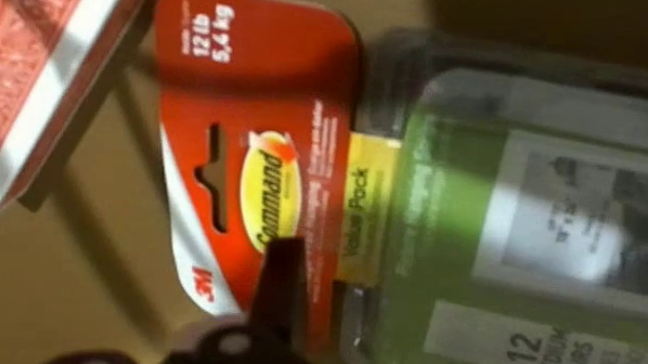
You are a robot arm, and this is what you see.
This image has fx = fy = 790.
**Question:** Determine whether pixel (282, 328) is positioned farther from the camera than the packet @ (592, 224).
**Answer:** No.

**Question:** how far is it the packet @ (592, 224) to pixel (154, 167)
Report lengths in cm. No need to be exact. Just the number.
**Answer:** 12

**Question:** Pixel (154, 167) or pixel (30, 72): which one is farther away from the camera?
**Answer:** pixel (154, 167)

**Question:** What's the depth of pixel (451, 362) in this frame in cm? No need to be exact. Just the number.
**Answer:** 19

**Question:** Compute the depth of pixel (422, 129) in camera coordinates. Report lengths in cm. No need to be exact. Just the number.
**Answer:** 17

